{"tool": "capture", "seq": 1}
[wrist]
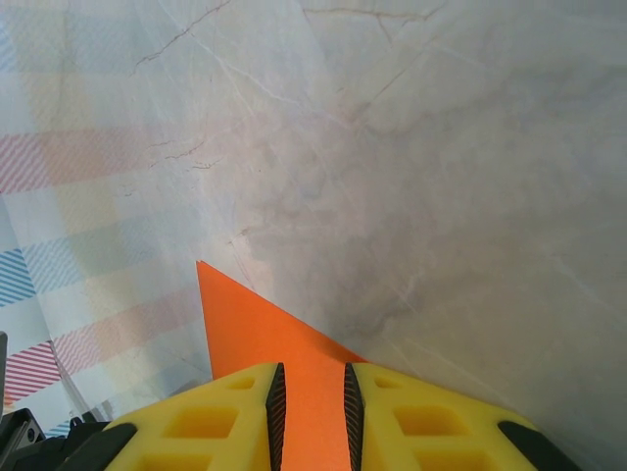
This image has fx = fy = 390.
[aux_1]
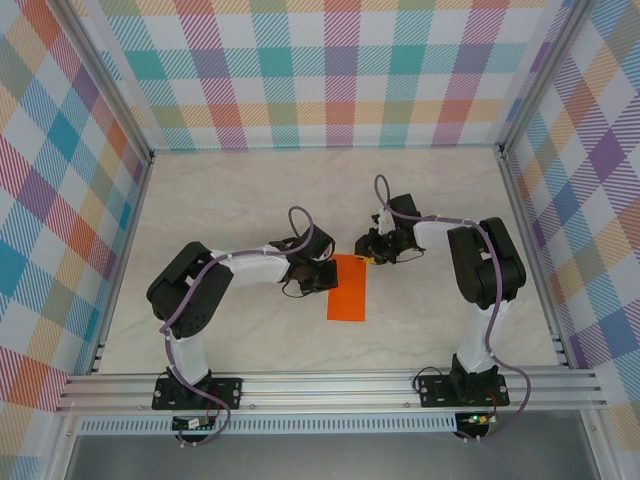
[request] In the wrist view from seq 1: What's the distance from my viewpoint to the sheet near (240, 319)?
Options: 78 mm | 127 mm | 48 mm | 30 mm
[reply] 127 mm
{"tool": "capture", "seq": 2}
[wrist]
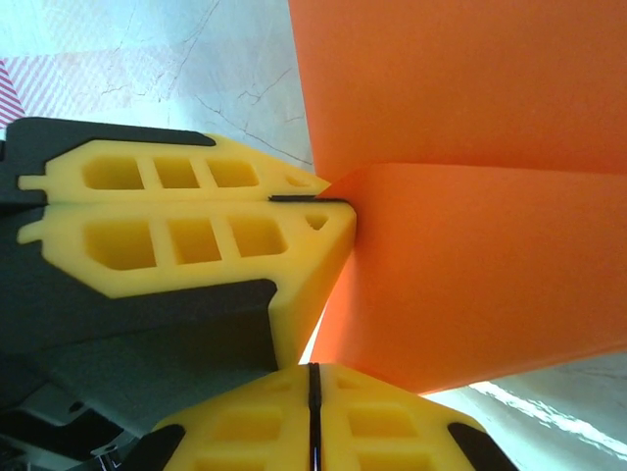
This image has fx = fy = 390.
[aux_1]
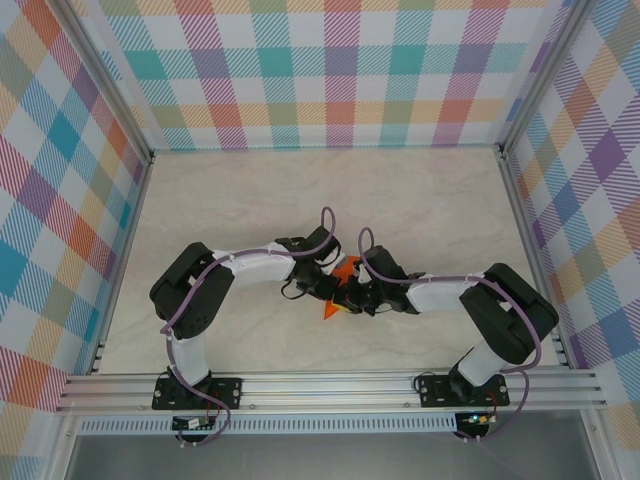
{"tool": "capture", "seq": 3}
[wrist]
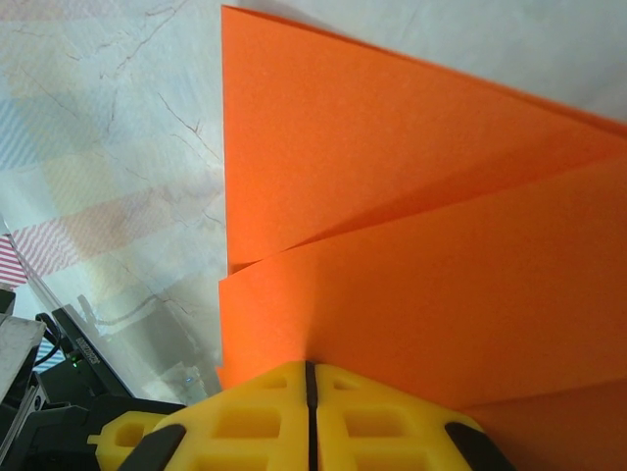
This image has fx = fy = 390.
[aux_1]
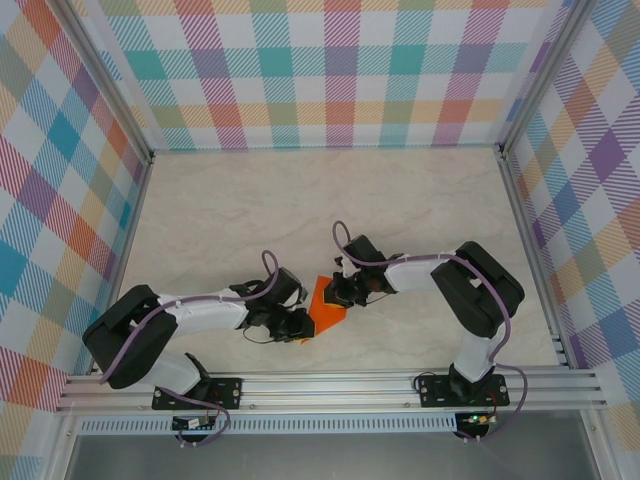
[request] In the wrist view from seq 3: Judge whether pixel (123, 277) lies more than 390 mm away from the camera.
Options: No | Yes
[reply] No
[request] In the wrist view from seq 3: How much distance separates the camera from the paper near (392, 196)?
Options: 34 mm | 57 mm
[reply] 57 mm
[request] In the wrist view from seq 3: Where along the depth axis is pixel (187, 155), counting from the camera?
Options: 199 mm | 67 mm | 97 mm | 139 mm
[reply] 97 mm
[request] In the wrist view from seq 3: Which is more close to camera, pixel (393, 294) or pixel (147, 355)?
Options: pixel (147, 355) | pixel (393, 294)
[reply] pixel (393, 294)
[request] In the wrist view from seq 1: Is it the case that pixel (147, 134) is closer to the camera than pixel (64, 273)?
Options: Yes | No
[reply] Yes
